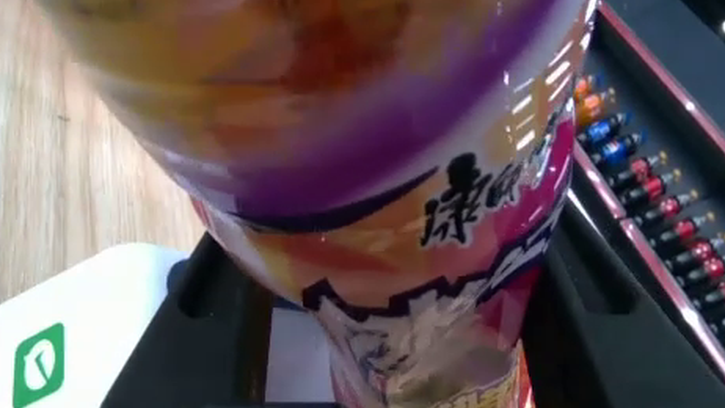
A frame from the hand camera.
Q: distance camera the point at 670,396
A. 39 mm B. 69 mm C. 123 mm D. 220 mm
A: B
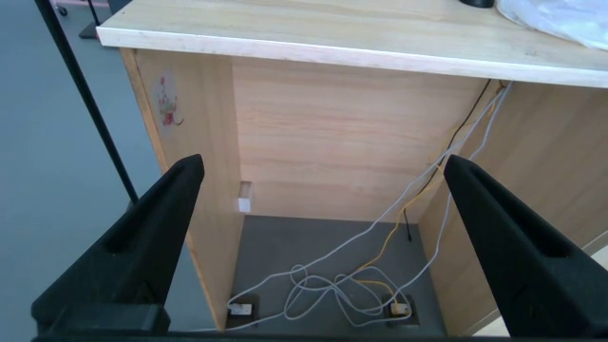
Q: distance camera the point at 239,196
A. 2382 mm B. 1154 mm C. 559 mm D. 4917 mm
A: B
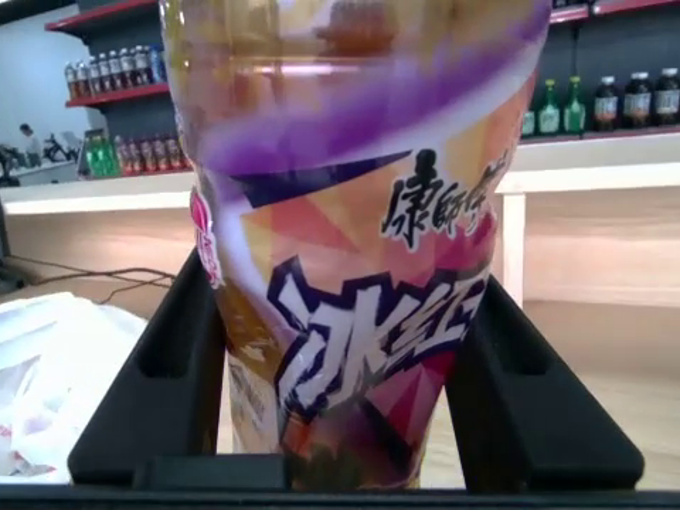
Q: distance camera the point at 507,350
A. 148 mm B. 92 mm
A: B
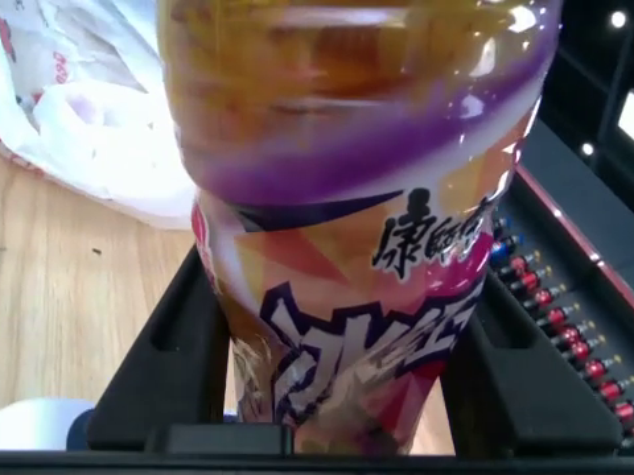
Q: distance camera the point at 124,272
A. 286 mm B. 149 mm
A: A
